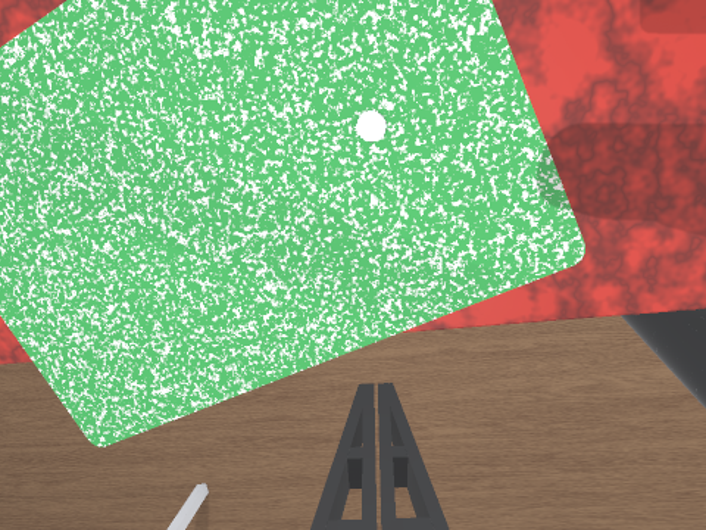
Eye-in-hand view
Depth reading at the coin at (371, 125), in inches? Round it.
Answer: approx. 14 inches
Depth reading at pixel (284, 264), in inches? Round it.
Answer: approx. 16 inches
Depth reading at pixel (642, 370), in inches? Round it.
Answer: approx. 49 inches
Depth reading at pixel (500, 330), in inches? Round it.
Answer: approx. 51 inches
Depth reading at pixel (537, 490), in inches? Round it.
Answer: approx. 56 inches
Depth reading at pixel (2, 167), in inches? Round it.
Answer: approx. 17 inches
